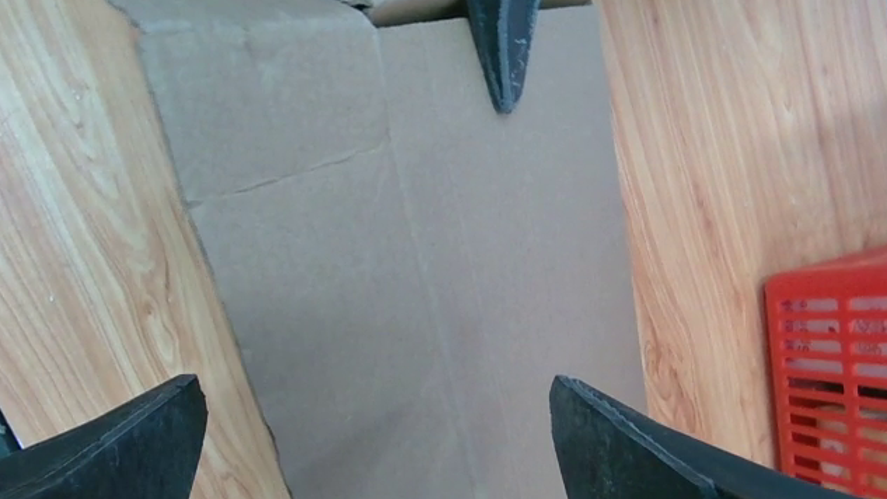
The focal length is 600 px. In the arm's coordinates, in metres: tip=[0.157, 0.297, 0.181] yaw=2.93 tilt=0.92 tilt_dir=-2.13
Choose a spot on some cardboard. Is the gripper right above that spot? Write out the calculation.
Cardboard: at (409, 219)
Spot straight below the gripper: (355, 389)
Offset right in the image ~ 0.017 m
Offset up in the image ~ 0.044 m
Image right, in the arm's axes = (cos(yaw), sin(yaw)) = (cos(2.93), sin(2.93)) = (-0.978, 0.210)
Image up, in the arm's axes = (-sin(yaw), cos(yaw)) = (-0.210, -0.978)
Move = offset right * image right + offset up * image up = 0.017 * (-0.978, 0.210) + 0.044 * (-0.210, -0.978) = (-0.026, -0.039) m
Target = tip + move = (0.157, 0.297) + (-0.026, -0.039) = (0.131, 0.258) m
Distance to move = sqrt((-0.026)**2 + (-0.039)**2) = 0.047 m
Lined up (within 0.02 m)? 0.047 >= 0.02, so no
